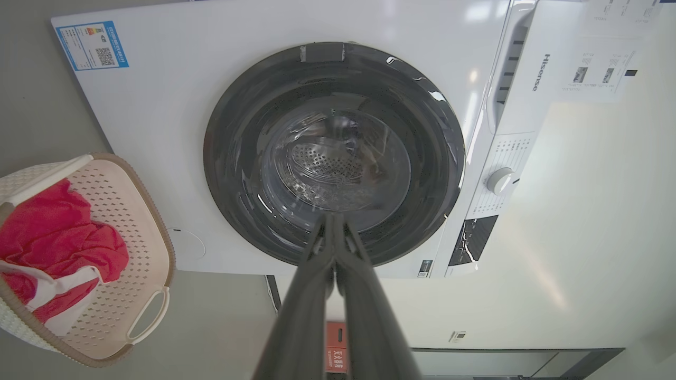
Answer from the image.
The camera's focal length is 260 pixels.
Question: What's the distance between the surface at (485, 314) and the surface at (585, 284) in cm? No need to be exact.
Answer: 47 cm

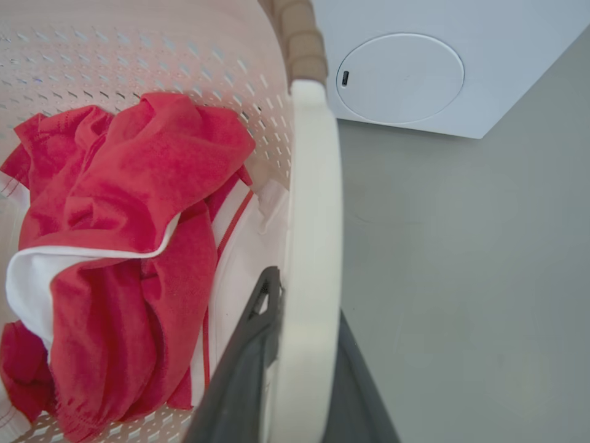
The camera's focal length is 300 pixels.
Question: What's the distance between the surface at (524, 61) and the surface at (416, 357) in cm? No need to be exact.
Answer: 24 cm

